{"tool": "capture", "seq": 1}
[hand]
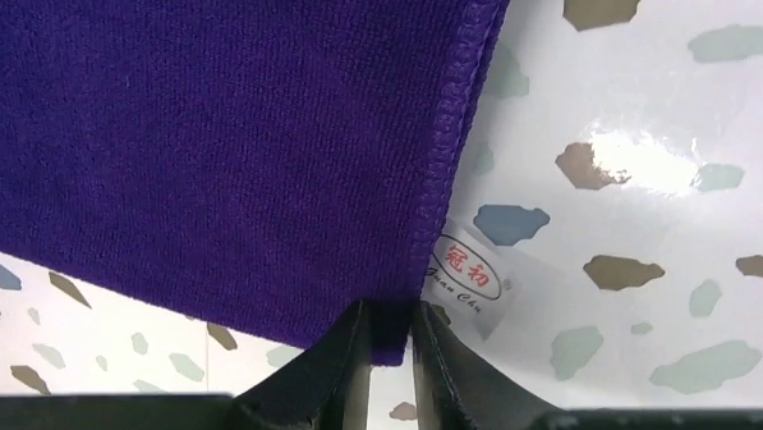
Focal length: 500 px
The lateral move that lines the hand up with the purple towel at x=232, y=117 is 0.041 metres to the left.
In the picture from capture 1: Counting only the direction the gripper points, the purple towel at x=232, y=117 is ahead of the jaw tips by 0.029 metres.
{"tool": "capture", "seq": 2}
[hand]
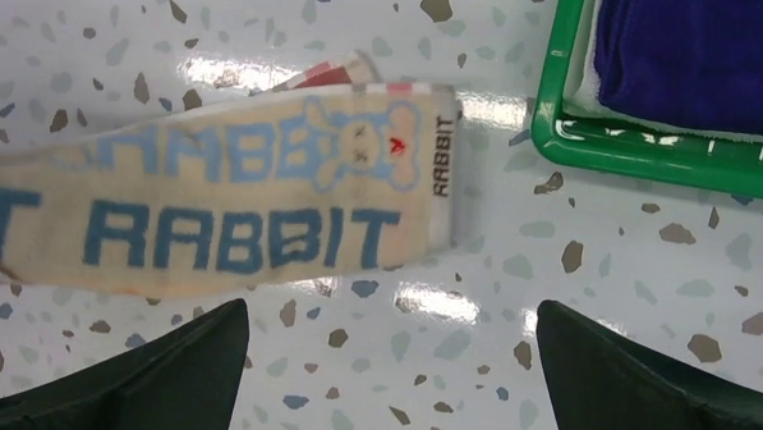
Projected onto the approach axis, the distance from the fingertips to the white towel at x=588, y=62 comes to 0.152 metres.
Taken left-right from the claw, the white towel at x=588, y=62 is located 0.098 metres to the right.
